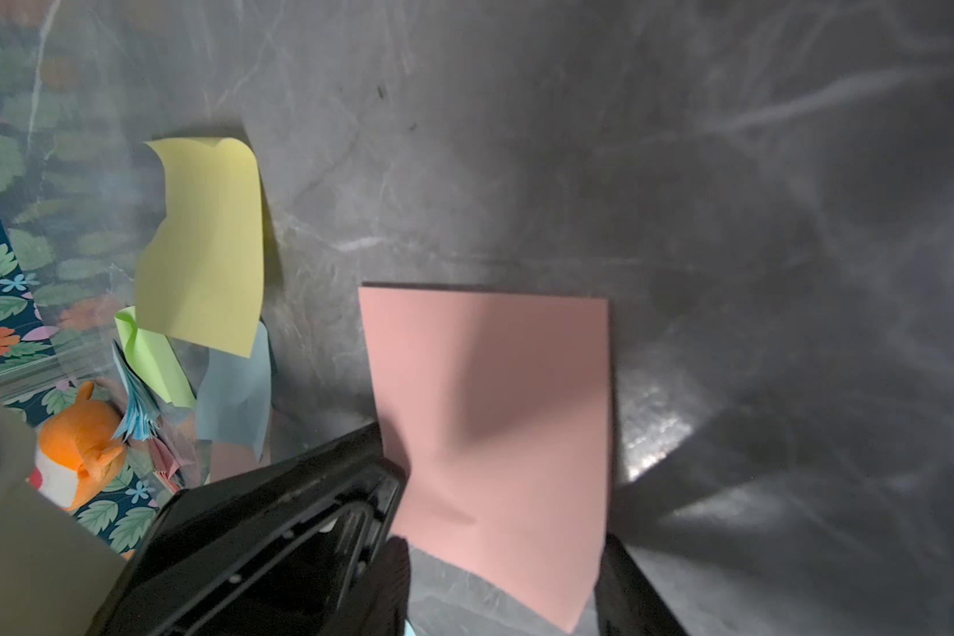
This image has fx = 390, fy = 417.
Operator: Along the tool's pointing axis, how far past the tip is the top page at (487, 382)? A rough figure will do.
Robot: 1 inch
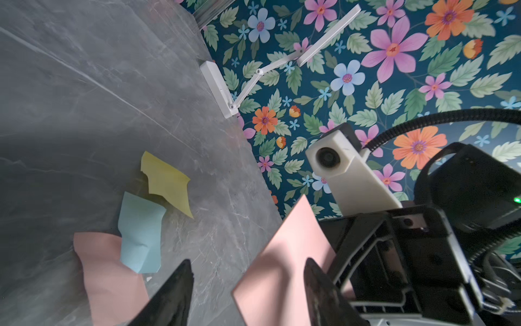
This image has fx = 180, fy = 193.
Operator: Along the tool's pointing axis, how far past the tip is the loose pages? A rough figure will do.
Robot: 3 inches
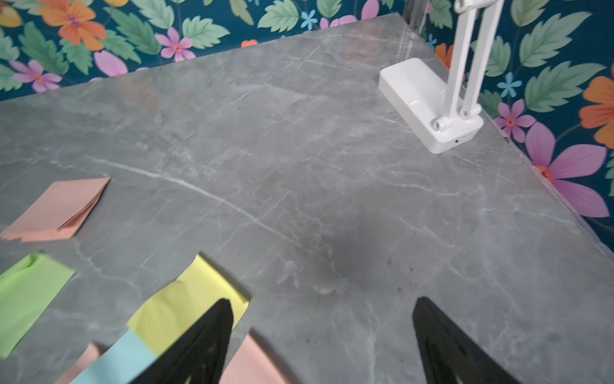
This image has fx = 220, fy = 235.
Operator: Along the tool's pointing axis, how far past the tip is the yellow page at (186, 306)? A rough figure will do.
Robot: 3 inches
